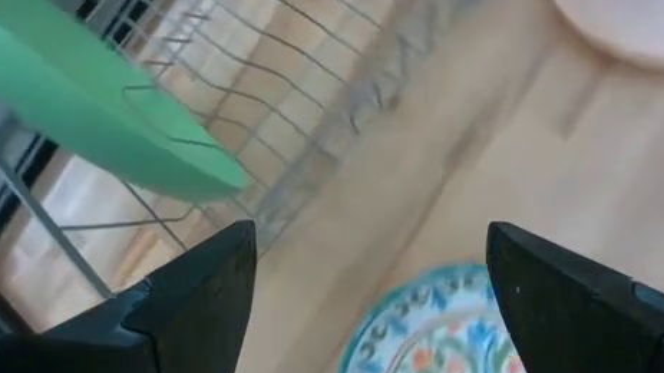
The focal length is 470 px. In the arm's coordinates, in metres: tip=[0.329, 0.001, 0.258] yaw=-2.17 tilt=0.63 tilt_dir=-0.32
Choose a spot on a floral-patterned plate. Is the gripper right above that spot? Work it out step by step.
Floral-patterned plate: at (430, 357)
Spot straight below the gripper: (414, 268)
Error right in the image ≈ 0.009 m
Error up in the image ≈ -0.063 m
Image right, in the arm's axes = (cos(yaw), sin(yaw)) = (cos(-2.17), sin(-2.17)) = (-0.564, -0.826)
Image up, in the arm's axes = (-sin(yaw), cos(yaw)) = (0.826, -0.564)
Move = error right · image right + error up · image up = 0.009 · (-0.564, -0.826) + (-0.063) · (0.826, -0.564) = (-0.057, 0.028) m
Goal = tip + move = (0.329, 0.001) + (-0.057, 0.028) = (0.272, 0.029) m
Length of the move = √((-0.057)² + 0.028²) = 0.064 m
Lined up (within 0.02 m)? 0.064 ≥ 0.02, so no
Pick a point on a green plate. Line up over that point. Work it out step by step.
Green plate: at (13, 42)
Spot straight below the gripper: (414, 268)
Error right in the image ≈ -0.150 m
Error up in the image ≈ 0.087 m
Image right, in the arm's axes = (cos(yaw), sin(yaw)) = (cos(-2.17), sin(-2.17)) = (-0.564, -0.826)
Image up, in the arm's axes = (-sin(yaw), cos(yaw)) = (0.826, -0.564)
Move = error right · image right + error up · image up = -0.150 · (-0.564, -0.826) + 0.087 · (0.826, -0.564) = (0.156, 0.075) m
Goal = tip + move = (0.329, 0.001) + (0.156, 0.075) = (0.485, 0.076) m
Length of the move = √(0.156² + 0.075²) = 0.173 m
Lined up already (within 0.02 m)? 0.173 ≥ 0.02, so no
